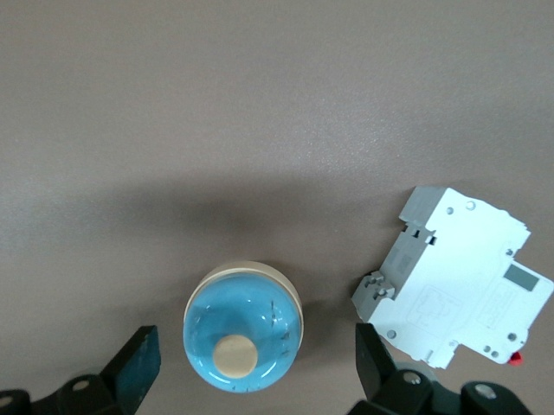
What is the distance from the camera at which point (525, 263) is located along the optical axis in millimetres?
182

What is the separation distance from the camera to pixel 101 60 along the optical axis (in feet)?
0.571

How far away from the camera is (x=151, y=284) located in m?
0.186

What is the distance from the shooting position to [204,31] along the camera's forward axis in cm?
17.2

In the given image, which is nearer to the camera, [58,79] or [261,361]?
[261,361]

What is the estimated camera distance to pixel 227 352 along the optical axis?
0.147 m

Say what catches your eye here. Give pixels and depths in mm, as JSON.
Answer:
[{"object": "blue bell", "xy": [244, 339], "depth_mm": 148}, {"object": "white breaker", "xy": [454, 277], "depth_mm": 148}]

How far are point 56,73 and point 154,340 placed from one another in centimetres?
14.7

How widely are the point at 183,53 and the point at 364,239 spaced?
0.137m

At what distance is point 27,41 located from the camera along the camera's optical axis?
17.3 centimetres

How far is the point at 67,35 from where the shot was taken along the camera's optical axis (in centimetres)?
17.3

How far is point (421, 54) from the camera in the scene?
17.2cm

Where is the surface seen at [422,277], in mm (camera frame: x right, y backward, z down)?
(64, -148, 31)

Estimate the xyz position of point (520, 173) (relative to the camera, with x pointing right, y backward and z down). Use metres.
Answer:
(0.129, -0.177, -0.019)

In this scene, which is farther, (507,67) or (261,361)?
(507,67)

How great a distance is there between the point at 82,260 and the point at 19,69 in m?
0.106

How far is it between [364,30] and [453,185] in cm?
9.3
